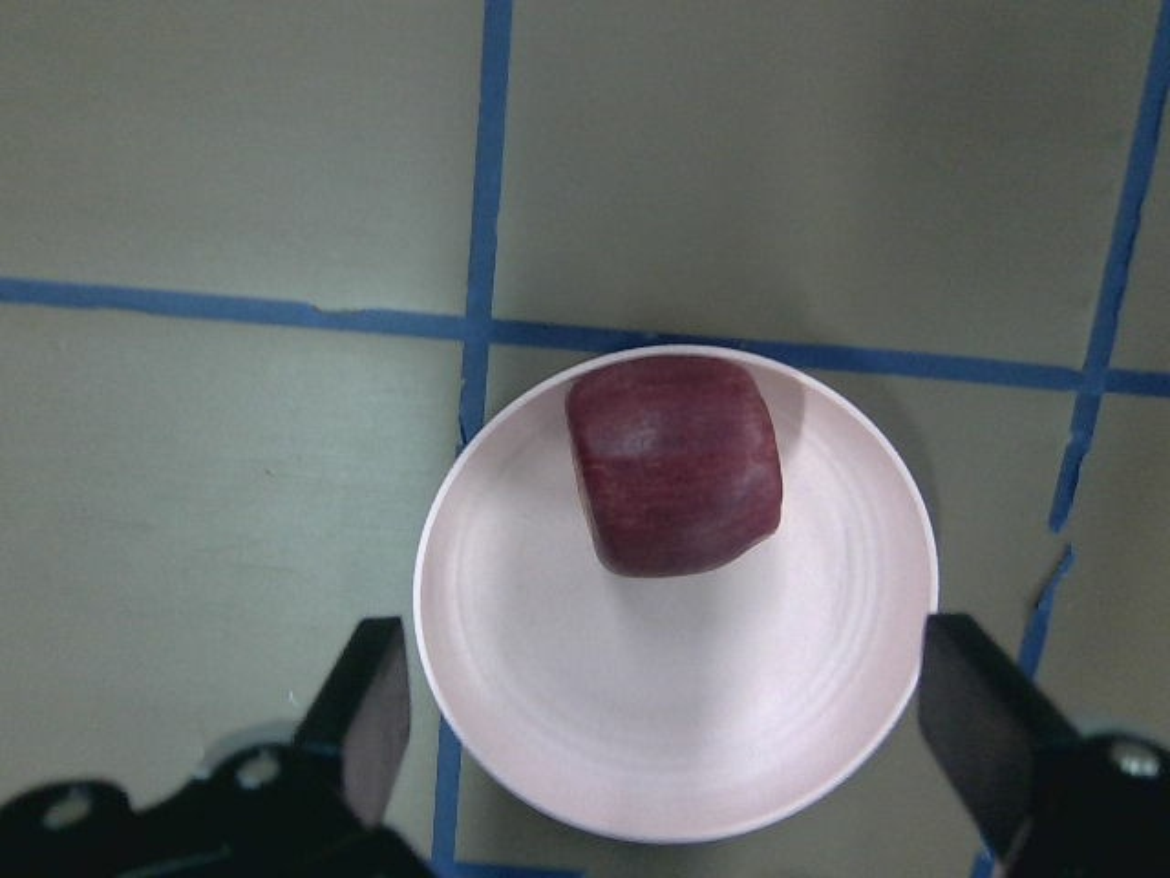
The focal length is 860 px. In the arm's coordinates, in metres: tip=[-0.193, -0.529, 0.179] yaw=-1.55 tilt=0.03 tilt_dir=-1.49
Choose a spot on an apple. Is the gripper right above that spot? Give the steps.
Apple: pixel (677, 467)
Spot straight below the gripper: (634, 498)
Offset right in the picture ≈ 0.013 m
Offset up in the picture ≈ 0.009 m
Picture right, in the arm's axes = (cos(yaw), sin(yaw)) = (cos(-1.55), sin(-1.55)) = (0.021, -1.000)
Picture up, in the arm's axes = (-sin(yaw), cos(yaw)) = (1.000, 0.021)
Move = offset right × picture right + offset up × picture up = 0.013 × (0.021, -1.000) + 0.009 × (1.000, 0.021) = (0.009, -0.013) m
Target = tip + move = (-0.193, -0.529) + (0.009, -0.013) = (-0.184, -0.542) m
Distance to move = √(0.009² + (-0.013)²) = 0.016 m
Lined up (within 0.02 m)? 0.016 < 0.02, so yes
